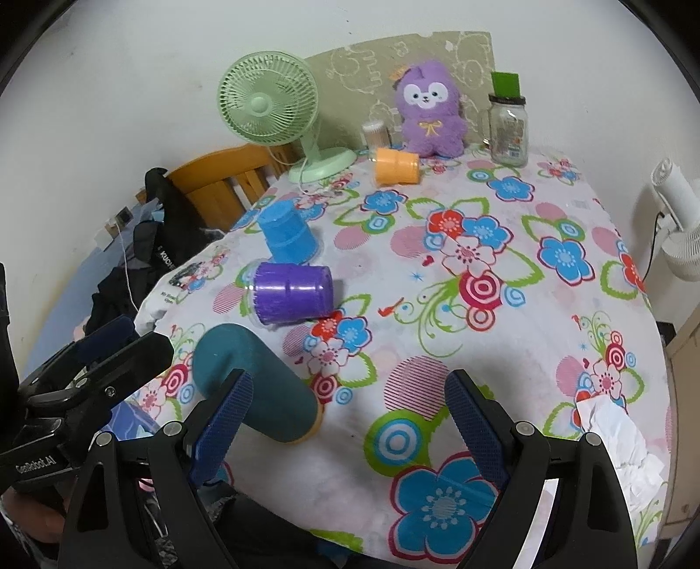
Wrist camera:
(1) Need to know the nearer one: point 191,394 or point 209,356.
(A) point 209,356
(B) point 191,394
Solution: (A) point 209,356
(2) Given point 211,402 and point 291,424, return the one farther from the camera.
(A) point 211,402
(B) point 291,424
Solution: (B) point 291,424
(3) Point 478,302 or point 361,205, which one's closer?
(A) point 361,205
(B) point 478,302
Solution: (B) point 478,302
